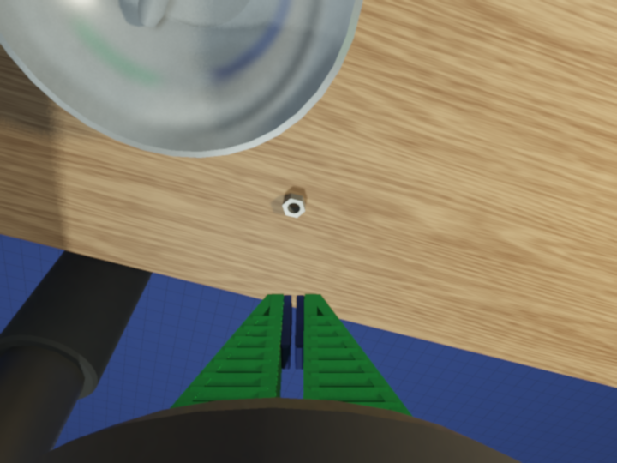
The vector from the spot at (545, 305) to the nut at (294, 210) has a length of 20 centimetres.
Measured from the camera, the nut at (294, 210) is 29 centimetres away.
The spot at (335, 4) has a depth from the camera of 19 centimetres.
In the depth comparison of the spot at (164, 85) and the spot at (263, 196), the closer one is the spot at (164, 85).
